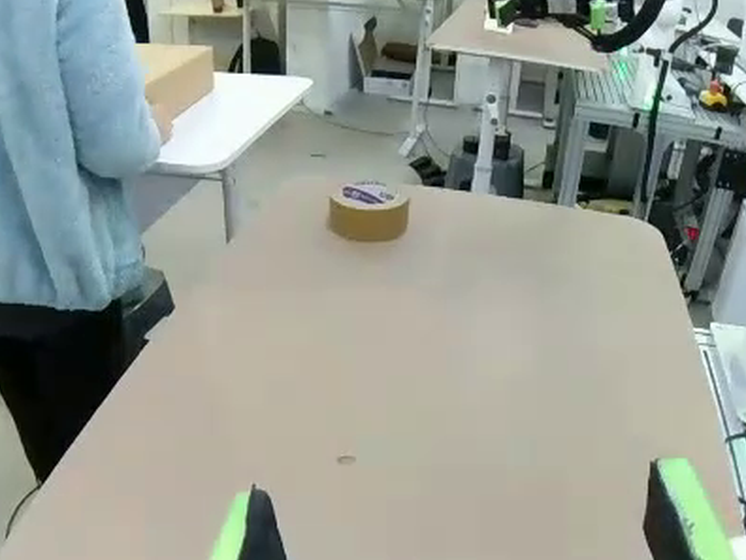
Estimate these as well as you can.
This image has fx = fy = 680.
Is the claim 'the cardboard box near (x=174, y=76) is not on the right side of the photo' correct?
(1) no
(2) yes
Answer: 2
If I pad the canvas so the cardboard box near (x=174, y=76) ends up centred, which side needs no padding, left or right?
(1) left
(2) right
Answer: 2
